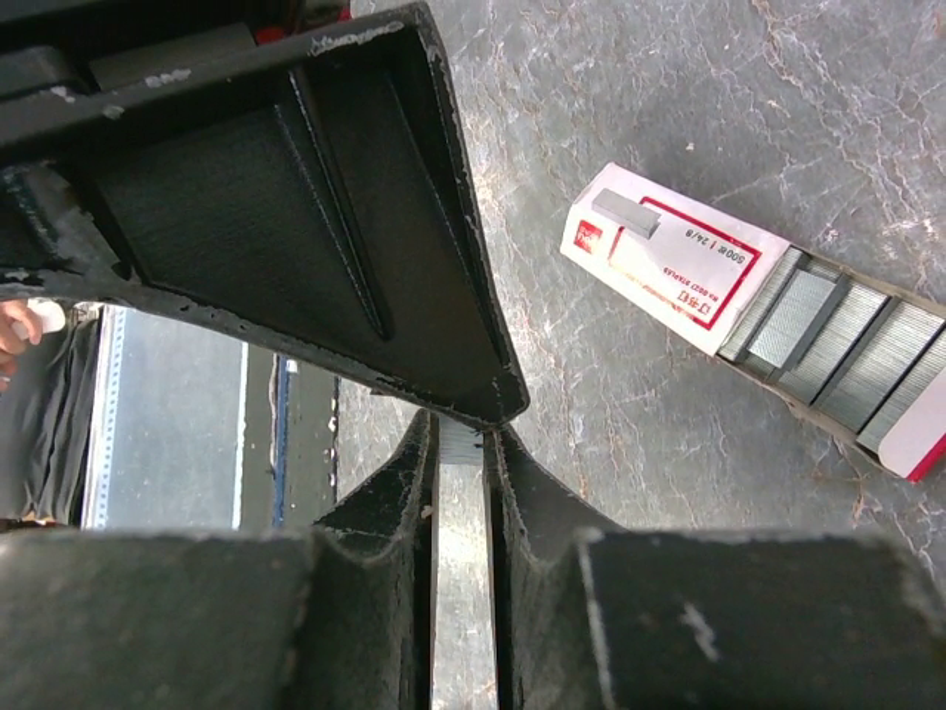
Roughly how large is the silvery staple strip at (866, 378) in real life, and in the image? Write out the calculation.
Actual span ≈ 3.5 cm
Edge pixels: (836, 419), (919, 307)
Span in pixels = √((919 − 836)² + (419 − 307)²) = 139 px
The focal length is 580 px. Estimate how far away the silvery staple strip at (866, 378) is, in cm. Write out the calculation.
Distance = focal length × actual span / span in pixels = 580 × 3.5 / 139 = 14.6 cm
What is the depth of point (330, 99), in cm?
9.9
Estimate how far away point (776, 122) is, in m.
0.178
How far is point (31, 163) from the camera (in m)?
0.076
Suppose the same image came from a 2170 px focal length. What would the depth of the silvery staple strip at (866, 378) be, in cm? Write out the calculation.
Distance = focal length × actual span / span in pixels = 2170 × 3.5 / 139 = 54.6 cm
